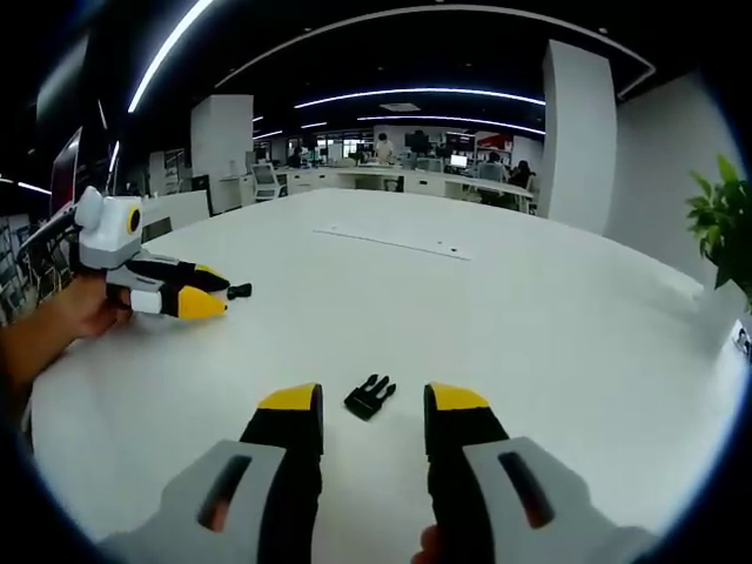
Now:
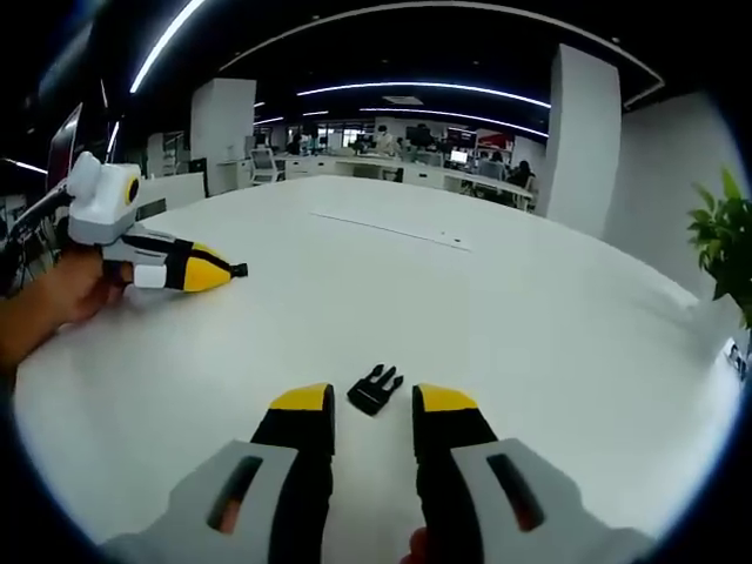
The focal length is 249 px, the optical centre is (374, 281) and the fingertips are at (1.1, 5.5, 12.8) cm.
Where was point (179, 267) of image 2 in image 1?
[172, 295]
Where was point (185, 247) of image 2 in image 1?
[187, 269]
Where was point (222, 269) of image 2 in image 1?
[214, 297]
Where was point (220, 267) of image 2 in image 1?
[211, 294]
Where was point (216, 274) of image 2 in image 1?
[208, 302]
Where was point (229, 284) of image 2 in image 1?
[232, 306]
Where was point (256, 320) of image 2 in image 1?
[260, 337]
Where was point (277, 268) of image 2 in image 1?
[280, 286]
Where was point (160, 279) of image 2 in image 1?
[155, 304]
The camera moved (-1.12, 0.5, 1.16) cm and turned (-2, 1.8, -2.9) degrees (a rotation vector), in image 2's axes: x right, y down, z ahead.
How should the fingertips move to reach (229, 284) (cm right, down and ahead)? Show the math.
In image 1: (232, 306)
Lens distortion: too large to triangulate
Estimated depth ≈ 21.7 cm
Right of the camera ≈ -14.3 cm
Down from the camera ≈ 0.4 cm
From the fingertips = (right, down, depth) - fingertips = (-14.3, 0.4, 21.7) - (1.1, 5.5, 12.8) = (-15.4, -5.1, 8.9) cm
Is that point where the fingertips would close? no
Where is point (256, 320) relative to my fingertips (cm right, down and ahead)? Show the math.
In image 1: (260, 337)
Lens distortion: small
Corrected for the turn = (260, 337) rotated by (2, -1.8, 2.9) degrees = (249, 323)
Parallax in x = 249 - 256 = -7 px, too small to triangulate
Estimated depth ≈ 17.8 cm
Right of the camera ≈ -9.2 cm
Down from the camera ≈ 3.1 cm
From the fingertips = (right, down, depth) - fingertips = (-9.2, 3.1, 17.8) - (1.1, 5.5, 12.8) = (-10.3, -2.4, 5.0) cm
Is that point where the fingertips would close? no
